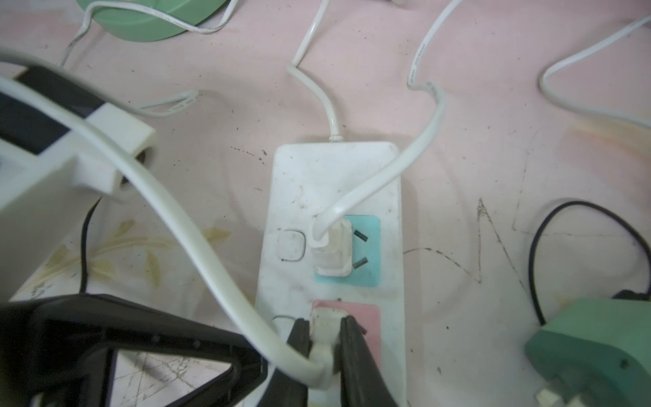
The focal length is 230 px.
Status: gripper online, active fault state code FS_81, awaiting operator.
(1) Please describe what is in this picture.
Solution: A dark gripper reaches over a white power strip with teal and pink socket areas, surrounded by white and black cables and some green objects on a marked pale pink surface.
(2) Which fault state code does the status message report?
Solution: The reported fault state code is FS_81.
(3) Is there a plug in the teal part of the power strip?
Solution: Yes, a white one.
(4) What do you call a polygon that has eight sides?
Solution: A polygon with eight sides is called an octagon.
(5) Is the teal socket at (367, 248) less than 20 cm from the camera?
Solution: Yep
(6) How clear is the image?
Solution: The image is somewhat soft and hazy, with blur on the things closest to the camera.
